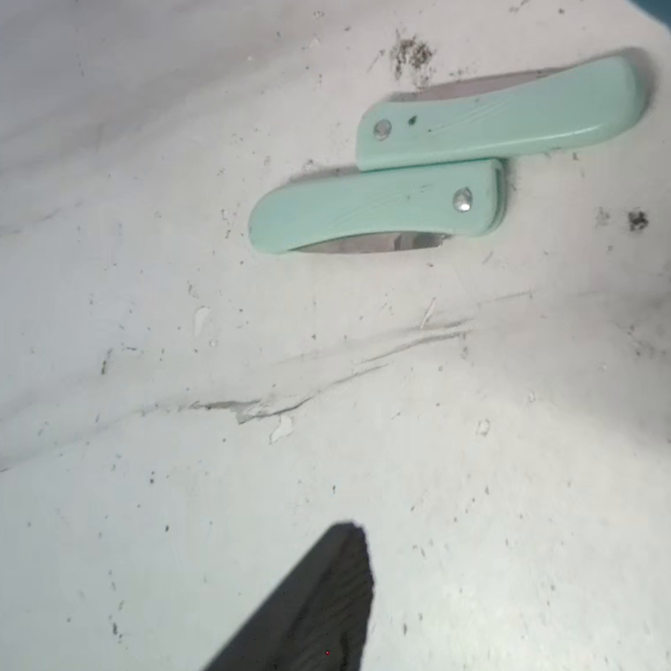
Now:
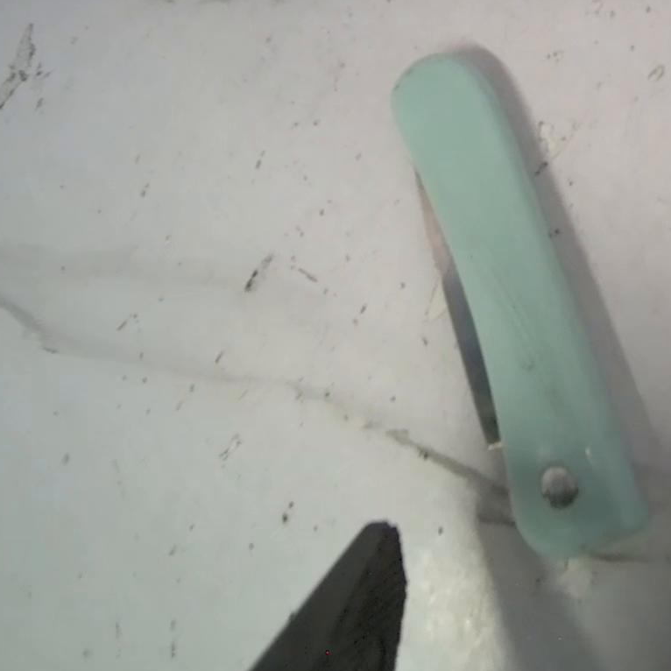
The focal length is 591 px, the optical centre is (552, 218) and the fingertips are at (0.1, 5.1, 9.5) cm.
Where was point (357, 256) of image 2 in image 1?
[153, 324]
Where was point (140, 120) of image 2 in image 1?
[18, 310]
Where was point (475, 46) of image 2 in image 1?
[185, 185]
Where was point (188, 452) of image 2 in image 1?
[94, 478]
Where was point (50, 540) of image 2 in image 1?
[31, 574]
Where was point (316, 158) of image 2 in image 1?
[120, 283]
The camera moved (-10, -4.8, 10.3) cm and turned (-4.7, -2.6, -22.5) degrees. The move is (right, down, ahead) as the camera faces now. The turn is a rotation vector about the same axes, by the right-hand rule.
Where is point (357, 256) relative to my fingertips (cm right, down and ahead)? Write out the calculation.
Match in image 1: (153, 324)
Lens distortion: small
Corrected for the turn = (153, 324) rotated by (4.7, 2.6, 22.5) degrees = (190, 123)
Shift in x = 190 - 357 = -167 px
Pixels from centre = 190 - 552 = -362 px
Depth = (focal length * move right - pixels from centre * move ahead) / shift = (591 * (-10) - (-362) * 10.3) / (-167) = (-5910 - (-3728.6)) / (-167) = -2181.4 / (-167) = 13.1 cm
Right of the camera = (x - centre x) * depth / focal length = (357 - 552) * 13.1 / 591 = -4.3 cm
Down from the camera = (y - centre y) * depth / focal length = (256 - 218) * 13.1 / 591 = 0.8 cm
From the fingertips = (right, down, depth) - fingertips = (-4.3, 0.8, 13.1) - (0.1, 5.1, 9.5) = (-4.4, -4.3, 3.6) cm
If I closed now, would that point be between the fingertips? no
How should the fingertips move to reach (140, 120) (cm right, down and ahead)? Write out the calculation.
Match in image 1: (18, 310)
Lens distortion: small
Corrected for the turn = (18, 310) rotated by (4.7, 2.6, 22.5) degrees = (76, 61)
Shift in x = 76 - 140 = -64 px
Pixels from centre = 76 - 552 = -476 px
Depth = (focal length * move right - pixels from centre * move ahead) / shift = (591 * (-10) - (-476) * 10.3) / (-64) = (-5910 - (-4902.8)) / (-64) = -1007.2 / (-64) = 15.7 cm
Right of the camera ~ -10.9 cm
Down from the camera ~ -2.4 cm
From the fingertips = (right, down, depth) - fingertips = (-10.9, -2.4, 15.7) - (0.1, 5.1, 9.5) = (-11.0, -7.5, 6.2) cm
If I closed now, would that point be between the fingertips? no
